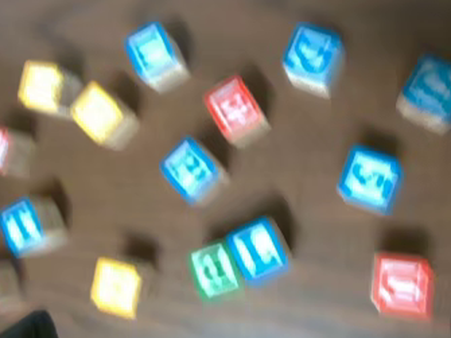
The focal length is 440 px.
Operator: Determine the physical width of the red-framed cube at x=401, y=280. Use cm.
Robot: 3.5cm.
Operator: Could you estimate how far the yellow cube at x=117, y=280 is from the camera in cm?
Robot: 30.0cm.
